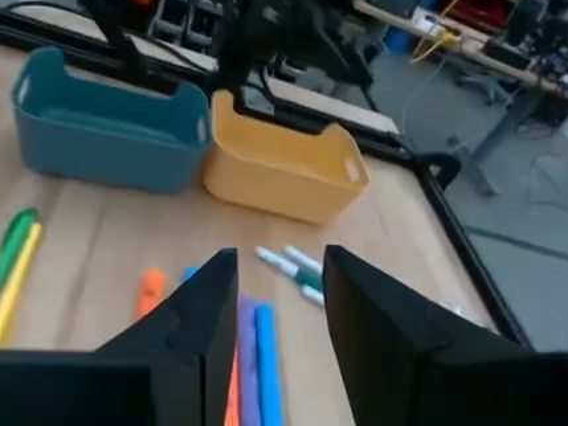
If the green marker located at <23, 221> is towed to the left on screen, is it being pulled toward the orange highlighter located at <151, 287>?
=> no
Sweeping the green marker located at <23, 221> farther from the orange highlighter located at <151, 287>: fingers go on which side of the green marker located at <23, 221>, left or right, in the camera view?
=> right
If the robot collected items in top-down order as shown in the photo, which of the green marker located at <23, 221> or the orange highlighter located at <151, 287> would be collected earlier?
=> the green marker
